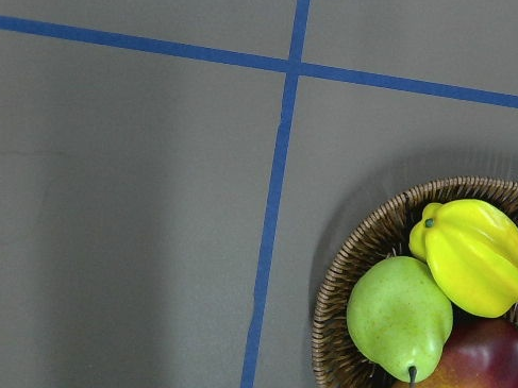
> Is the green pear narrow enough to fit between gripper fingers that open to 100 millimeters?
Yes.
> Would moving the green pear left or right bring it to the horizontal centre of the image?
Left.
